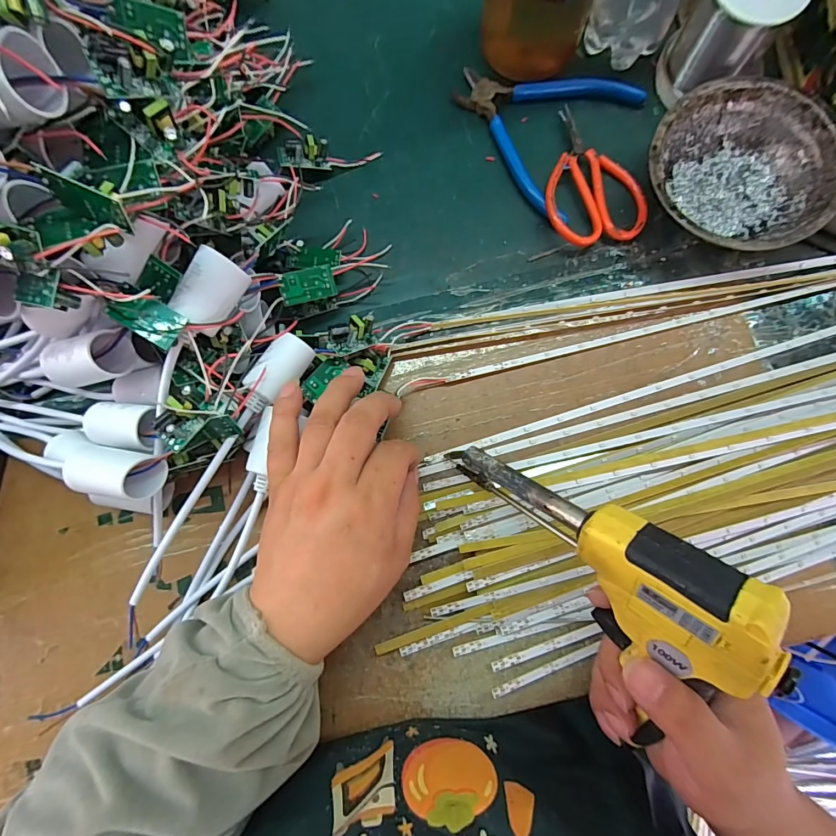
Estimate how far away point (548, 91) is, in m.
0.33
